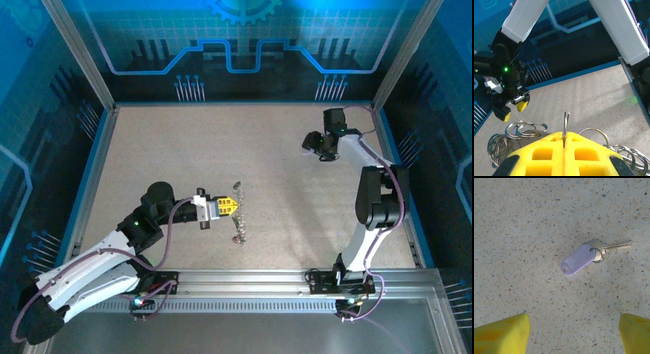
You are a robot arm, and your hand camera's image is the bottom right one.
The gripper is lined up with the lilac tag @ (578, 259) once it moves 0.6 cm right and 0.4 cm up.
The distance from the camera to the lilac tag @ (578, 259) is 17.3 cm.
